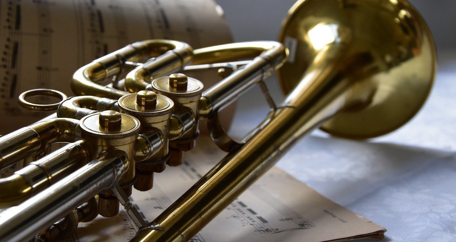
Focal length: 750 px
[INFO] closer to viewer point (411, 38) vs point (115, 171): point (115, 171)
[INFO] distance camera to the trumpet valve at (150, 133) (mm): 395
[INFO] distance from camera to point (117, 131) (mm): 369
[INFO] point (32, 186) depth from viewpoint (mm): 351
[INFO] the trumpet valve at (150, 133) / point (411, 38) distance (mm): 265
